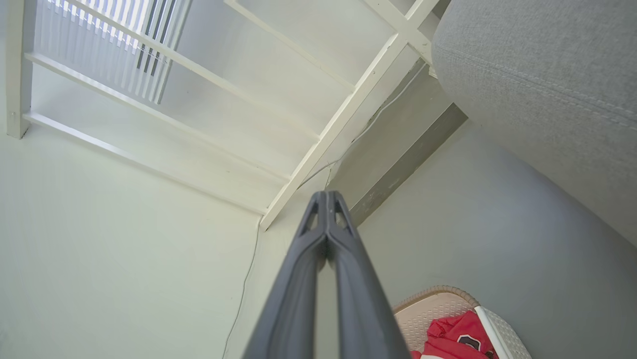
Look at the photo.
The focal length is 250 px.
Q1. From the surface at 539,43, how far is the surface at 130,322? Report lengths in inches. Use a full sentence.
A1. From the surface at 539,43 to the surface at 130,322 it is 45.8 in.

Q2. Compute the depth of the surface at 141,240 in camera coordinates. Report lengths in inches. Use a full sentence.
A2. The picture puts the surface at 141,240 at a depth of 32.3 in.

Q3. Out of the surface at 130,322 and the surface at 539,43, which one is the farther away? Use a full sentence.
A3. Of the surface at 130,322 and the surface at 539,43, the one with the larger depth is the surface at 130,322.

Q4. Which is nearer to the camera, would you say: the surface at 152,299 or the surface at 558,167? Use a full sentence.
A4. Of the surface at 152,299 and the surface at 558,167, the one in front from the camera's view is the surface at 558,167.

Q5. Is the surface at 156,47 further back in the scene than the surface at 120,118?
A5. no

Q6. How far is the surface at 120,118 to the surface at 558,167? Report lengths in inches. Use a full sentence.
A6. Taking depth into account, the surface at 120,118 and the surface at 558,167 are 43.9 in apart.

